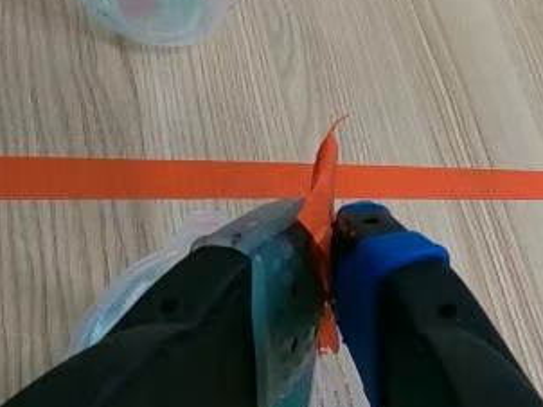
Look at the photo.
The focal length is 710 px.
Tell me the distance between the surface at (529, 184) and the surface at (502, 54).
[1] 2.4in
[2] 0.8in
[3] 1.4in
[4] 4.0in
4
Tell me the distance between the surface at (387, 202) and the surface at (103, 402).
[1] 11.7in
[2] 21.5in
1
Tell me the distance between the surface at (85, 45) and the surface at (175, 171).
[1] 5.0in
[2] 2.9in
2
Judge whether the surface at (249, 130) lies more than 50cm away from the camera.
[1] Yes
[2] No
2
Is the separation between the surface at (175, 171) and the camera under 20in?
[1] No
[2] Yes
2
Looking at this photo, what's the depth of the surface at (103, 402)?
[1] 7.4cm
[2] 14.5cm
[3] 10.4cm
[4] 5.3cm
1
